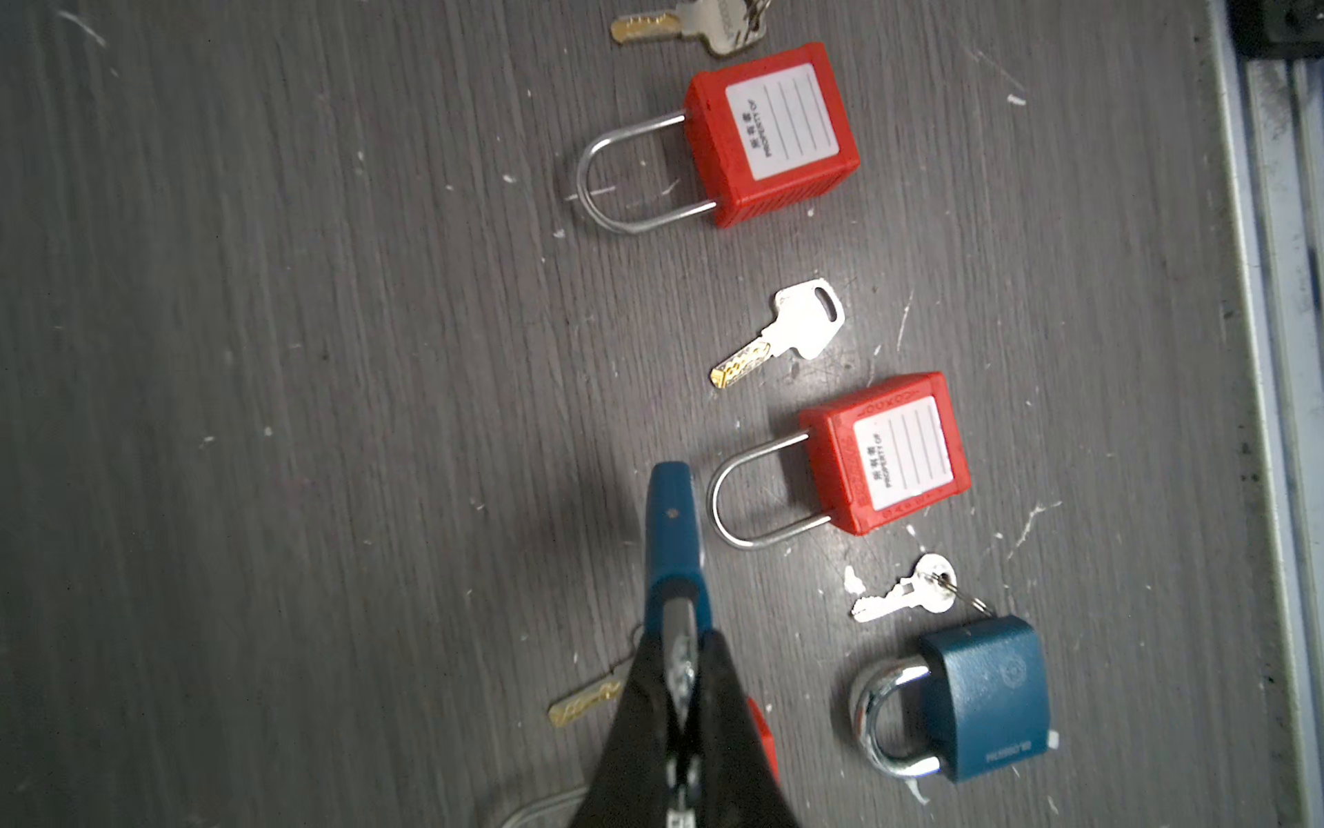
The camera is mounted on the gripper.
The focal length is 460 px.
[request] If this photo were turned upside down, which would then appear lower in it: the red padlock seen at (885, 438) or the blue padlock seen at (981, 662)?
[reply] the red padlock
[request] If rows were numbered upward starting from the bottom edge, which of the small key seen at (807, 306) or the blue padlock seen at (981, 662) would be in a higher-numbered row?
[reply] the small key
[request] Suppose a haze effect is added that grows stronger toward the top of the picture; which of the small key seen at (807, 306) or the red padlock seen at (885, 438) looks hazier?
[reply] the small key
[request] If a hook dragged the blue padlock seen at (981, 662) horizontally until it lined up with the picture's centre, would it move left or right?
[reply] left
[request] If the frame stays fixed, which way must the picture move to put the blue padlock seen at (981, 662) in the centre, left or right?
[reply] left
